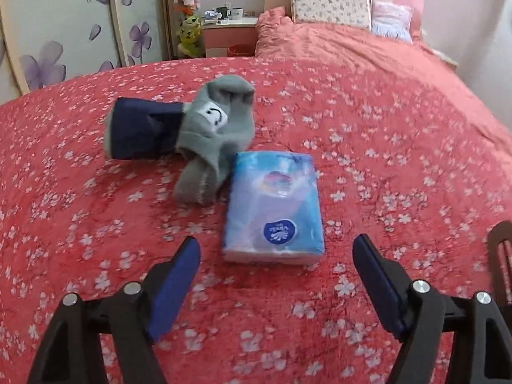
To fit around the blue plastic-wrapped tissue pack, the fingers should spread 2 inches.
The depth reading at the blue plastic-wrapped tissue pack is 5 inches.
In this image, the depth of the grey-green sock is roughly 6 inches.
